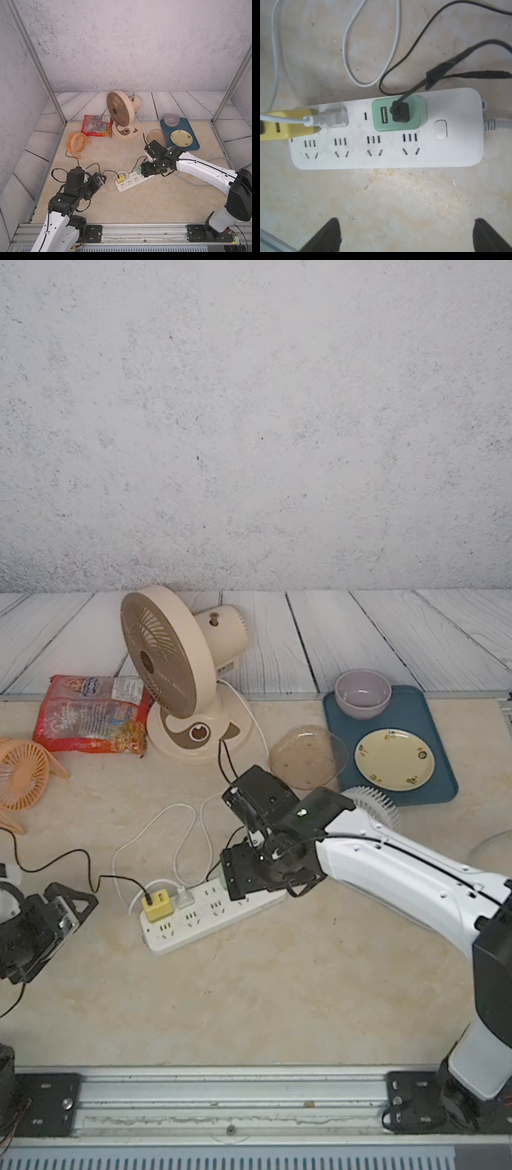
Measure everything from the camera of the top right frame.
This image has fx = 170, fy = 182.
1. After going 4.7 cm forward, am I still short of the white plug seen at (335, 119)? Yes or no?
yes
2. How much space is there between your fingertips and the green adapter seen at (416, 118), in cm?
about 6.4 cm
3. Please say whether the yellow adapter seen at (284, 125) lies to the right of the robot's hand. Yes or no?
no
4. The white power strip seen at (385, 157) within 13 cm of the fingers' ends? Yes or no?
yes
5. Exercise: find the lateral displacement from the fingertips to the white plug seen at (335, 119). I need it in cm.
left 7.7 cm
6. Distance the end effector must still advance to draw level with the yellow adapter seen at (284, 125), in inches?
about 3.1 in
